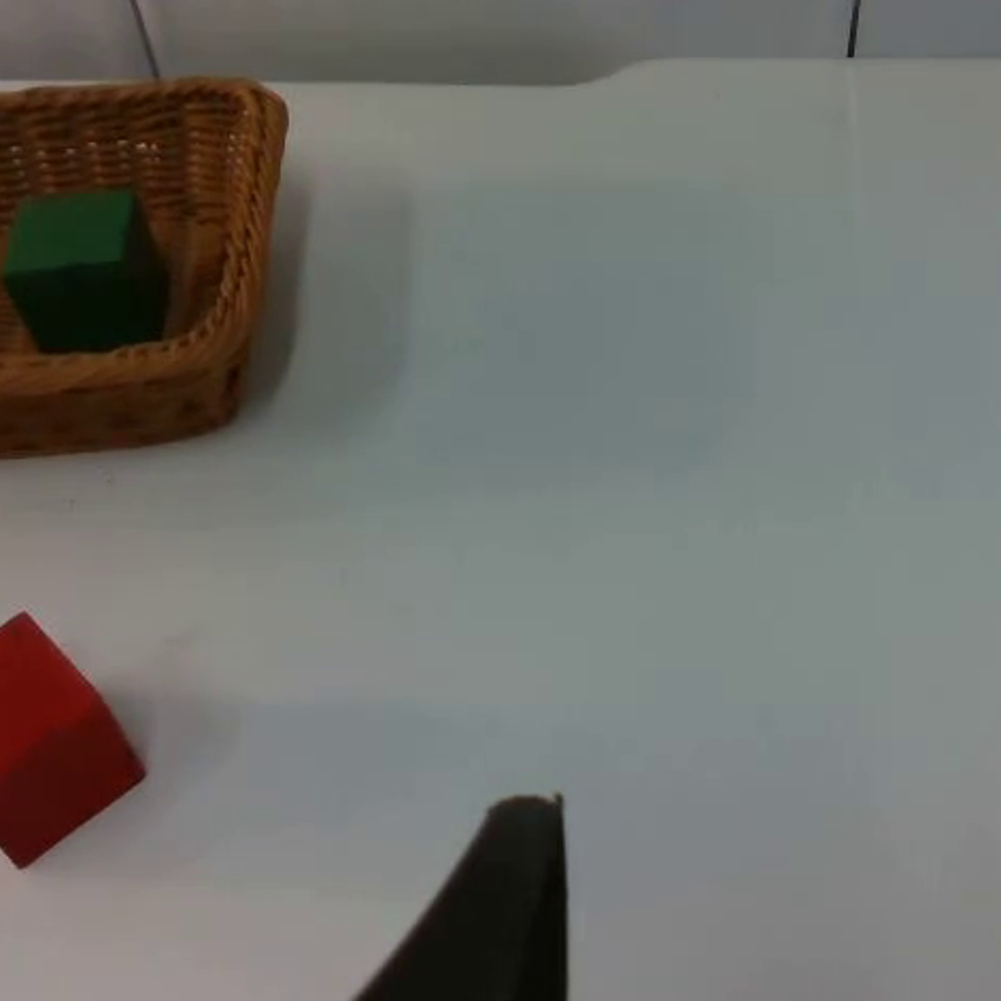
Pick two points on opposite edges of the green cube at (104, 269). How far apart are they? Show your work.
True span ≈ 6.7 cm
Edge pixels: (3, 280), (163, 264)
Span in pixels = √((163 − 3)² + (280 − 264)²) = 161 px
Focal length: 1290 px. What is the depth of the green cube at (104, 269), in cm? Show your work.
Distance = focal length × true span / span in pixels = 1290 × 6.7 / 161 = 53.7 cm
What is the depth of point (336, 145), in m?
0.683
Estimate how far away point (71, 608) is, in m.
0.490
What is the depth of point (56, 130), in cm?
60.2
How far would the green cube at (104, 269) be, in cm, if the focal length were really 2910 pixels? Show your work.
Distance = focal length × true span / span in pixels = 2910 × 6.7 / 161 = 121.1 cm
